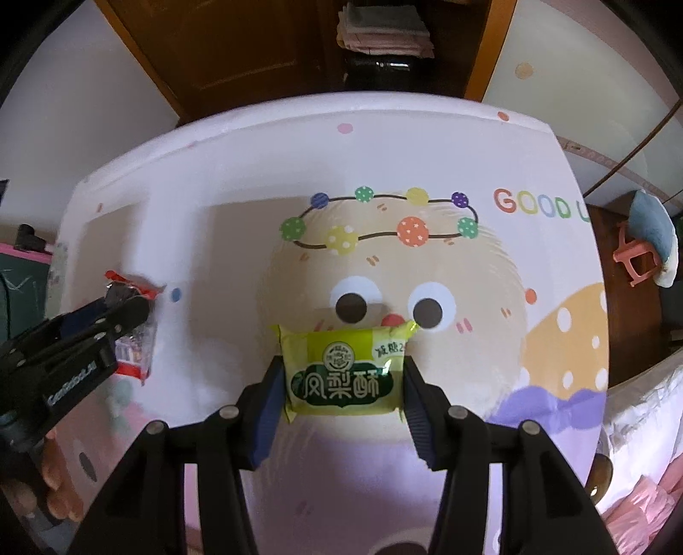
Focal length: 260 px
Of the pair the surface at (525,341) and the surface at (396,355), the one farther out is the surface at (525,341).
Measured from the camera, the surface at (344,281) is 0.158 m away.
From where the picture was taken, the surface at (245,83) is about 0.891 m away.
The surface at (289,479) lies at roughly 0.139 m from the camera.
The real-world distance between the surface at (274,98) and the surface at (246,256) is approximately 1.308 m.
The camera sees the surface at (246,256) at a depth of 0.167 m.
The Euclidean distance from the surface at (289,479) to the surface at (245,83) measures 1.439 m.
